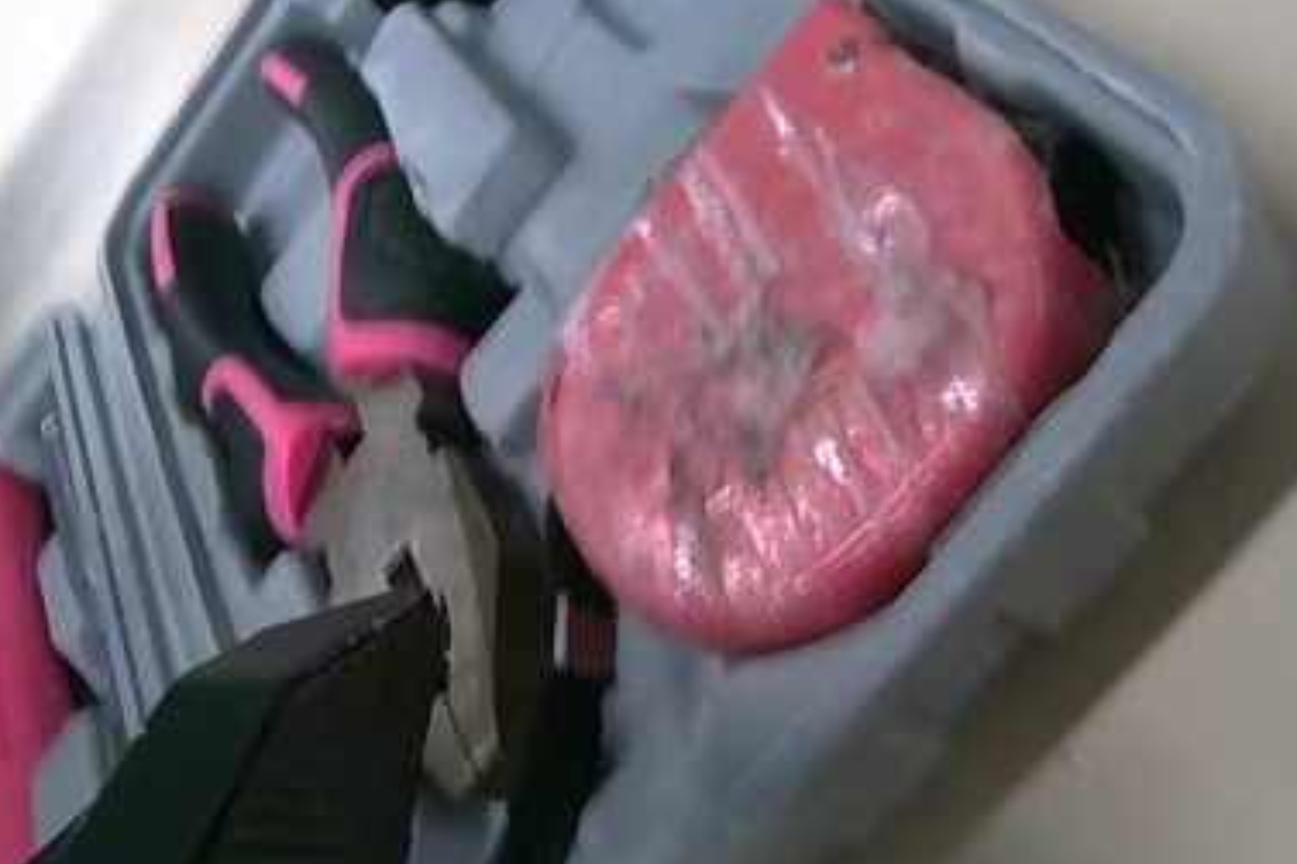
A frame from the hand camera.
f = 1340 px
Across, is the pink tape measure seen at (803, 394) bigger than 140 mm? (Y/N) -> N.
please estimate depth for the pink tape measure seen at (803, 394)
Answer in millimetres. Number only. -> 121
